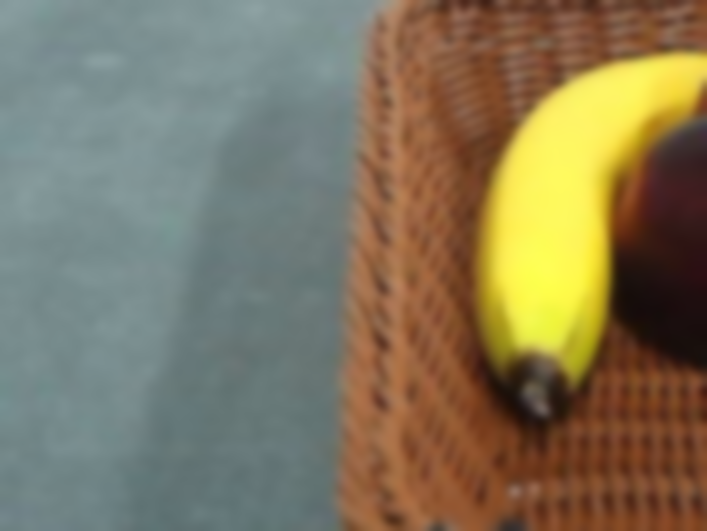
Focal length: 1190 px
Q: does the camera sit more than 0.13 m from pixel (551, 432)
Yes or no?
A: Yes
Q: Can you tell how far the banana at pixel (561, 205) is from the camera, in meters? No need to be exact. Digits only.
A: 0.32
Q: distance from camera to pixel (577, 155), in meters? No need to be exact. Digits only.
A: 0.34
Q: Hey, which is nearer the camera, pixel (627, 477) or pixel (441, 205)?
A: pixel (627, 477)
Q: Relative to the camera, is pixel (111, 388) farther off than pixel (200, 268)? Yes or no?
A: No
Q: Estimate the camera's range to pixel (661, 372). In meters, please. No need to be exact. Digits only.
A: 0.32
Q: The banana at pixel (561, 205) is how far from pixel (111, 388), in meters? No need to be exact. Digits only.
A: 0.14
